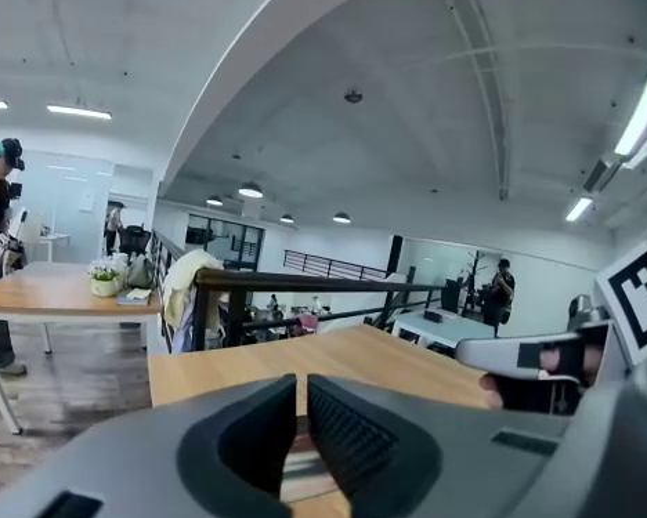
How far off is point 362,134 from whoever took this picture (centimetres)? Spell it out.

Three hundred fifty-nine centimetres.

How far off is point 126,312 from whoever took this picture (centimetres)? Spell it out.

Sixty-seven centimetres.

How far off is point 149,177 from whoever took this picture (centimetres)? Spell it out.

Three hundred sixty centimetres.

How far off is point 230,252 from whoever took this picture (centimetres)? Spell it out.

Six hundred forty-four centimetres.

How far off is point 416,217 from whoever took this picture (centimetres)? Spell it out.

Five hundred forty-seven centimetres.

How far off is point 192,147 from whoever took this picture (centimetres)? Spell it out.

Two hundred nine centimetres.

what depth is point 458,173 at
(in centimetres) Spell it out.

Four hundred fourteen centimetres.

